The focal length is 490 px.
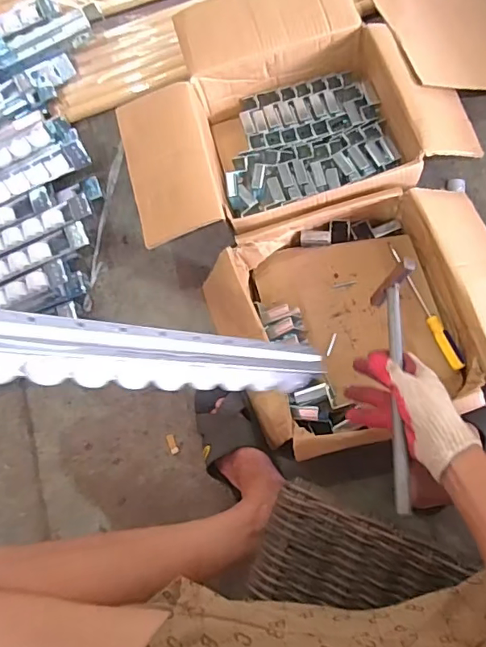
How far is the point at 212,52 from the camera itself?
829 mm

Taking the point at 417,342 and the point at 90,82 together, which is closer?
the point at 417,342

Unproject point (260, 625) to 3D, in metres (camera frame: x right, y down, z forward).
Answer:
(0.019, 0.281, 0.468)

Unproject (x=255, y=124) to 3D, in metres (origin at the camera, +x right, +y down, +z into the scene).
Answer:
(0.025, -0.359, 0.879)

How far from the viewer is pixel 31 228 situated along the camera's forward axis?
86.6cm

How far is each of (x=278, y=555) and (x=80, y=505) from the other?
39.8cm

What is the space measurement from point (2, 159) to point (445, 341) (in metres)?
0.795

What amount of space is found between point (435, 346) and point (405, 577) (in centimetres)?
31.9

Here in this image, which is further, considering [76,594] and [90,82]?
[90,82]

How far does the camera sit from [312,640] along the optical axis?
451mm

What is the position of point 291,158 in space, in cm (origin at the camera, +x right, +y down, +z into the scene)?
(8.7, -29.0, 85.0)

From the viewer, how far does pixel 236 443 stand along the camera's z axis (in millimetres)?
740

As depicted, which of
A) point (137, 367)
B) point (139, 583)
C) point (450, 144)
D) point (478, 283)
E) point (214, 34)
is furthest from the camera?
point (214, 34)

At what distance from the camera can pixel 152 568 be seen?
1.804 ft

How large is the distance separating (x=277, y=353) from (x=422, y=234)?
1.107 feet

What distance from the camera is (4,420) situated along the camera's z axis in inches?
34.12

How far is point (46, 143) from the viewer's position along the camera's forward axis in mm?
890

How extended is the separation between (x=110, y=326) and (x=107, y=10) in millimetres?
853

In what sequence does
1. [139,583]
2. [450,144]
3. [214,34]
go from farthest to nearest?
[214,34] → [450,144] → [139,583]

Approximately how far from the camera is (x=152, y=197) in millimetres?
776

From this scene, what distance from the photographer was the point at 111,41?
1.044 metres

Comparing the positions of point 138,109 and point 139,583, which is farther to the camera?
point 138,109

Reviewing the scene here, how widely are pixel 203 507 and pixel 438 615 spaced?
1.342 ft
